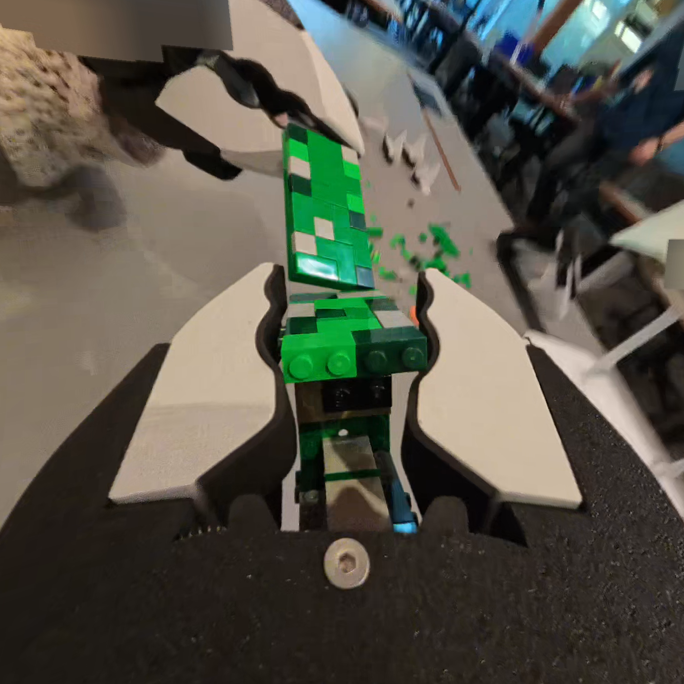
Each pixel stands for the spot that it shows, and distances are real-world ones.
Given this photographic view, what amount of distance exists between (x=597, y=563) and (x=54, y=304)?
0.969 ft

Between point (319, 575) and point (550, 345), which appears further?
point (550, 345)

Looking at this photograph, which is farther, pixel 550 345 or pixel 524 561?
pixel 550 345

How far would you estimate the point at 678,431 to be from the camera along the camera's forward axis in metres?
1.728

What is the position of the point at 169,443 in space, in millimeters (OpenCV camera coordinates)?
(-31, 17, 72)

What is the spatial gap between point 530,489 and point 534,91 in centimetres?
359.2

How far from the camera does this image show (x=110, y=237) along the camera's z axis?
293mm

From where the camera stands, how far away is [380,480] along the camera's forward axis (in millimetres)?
114

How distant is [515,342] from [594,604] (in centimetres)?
5.5

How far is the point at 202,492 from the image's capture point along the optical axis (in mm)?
65

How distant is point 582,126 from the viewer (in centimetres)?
265.9

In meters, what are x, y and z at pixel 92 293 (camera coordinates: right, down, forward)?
(-0.170, -0.035, 0.263)

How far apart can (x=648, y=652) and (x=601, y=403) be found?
0.545m

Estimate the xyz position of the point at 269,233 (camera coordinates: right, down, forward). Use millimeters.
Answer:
(-75, -115, 387)

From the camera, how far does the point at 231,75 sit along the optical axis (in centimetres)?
18.9

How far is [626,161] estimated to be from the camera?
2424mm

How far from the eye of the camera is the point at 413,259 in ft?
1.607

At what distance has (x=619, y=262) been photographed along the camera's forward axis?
2175 mm

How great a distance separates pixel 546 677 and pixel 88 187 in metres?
0.388
